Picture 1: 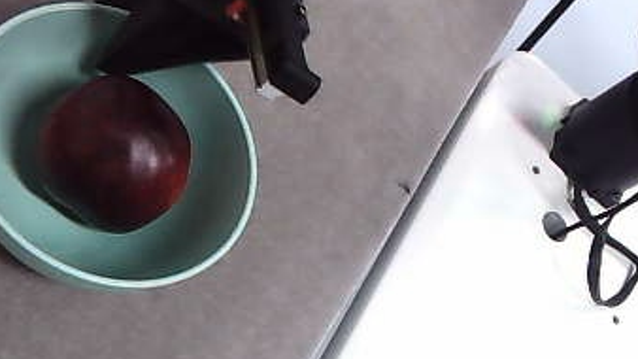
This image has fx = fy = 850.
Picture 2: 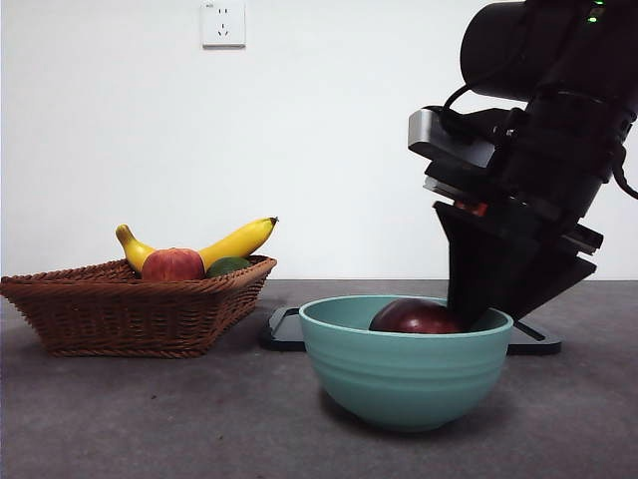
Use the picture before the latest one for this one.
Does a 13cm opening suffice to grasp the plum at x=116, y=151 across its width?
yes

